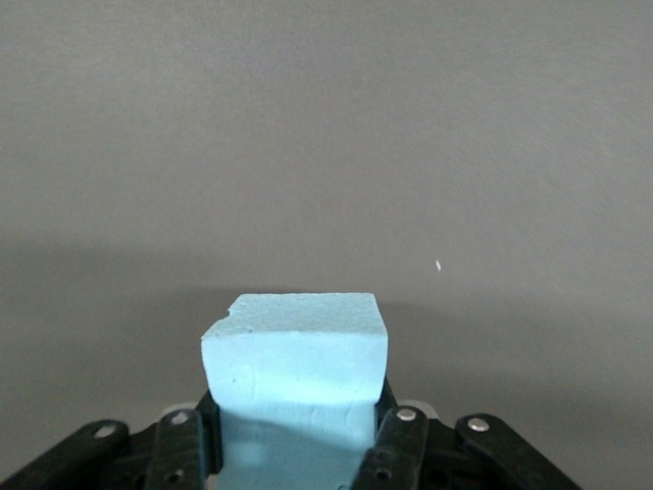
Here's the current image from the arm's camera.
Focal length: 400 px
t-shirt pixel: Not in the image.
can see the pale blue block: True.
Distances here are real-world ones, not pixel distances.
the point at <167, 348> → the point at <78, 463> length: 5.7 inches.
